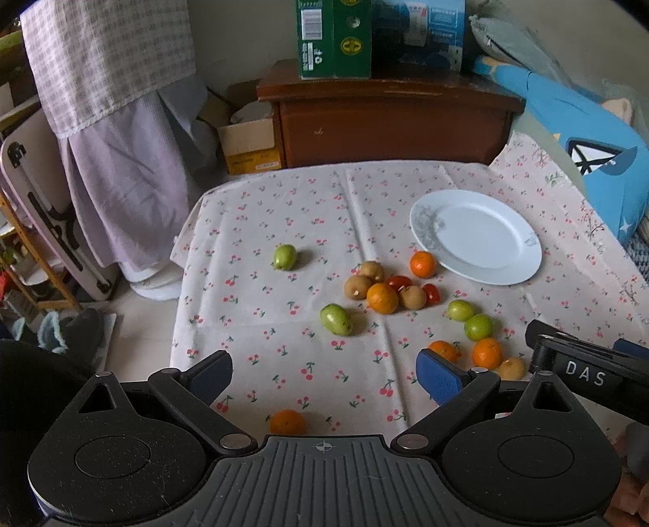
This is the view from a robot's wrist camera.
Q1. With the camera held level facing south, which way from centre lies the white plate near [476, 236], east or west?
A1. west

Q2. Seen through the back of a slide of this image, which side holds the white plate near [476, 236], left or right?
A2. left

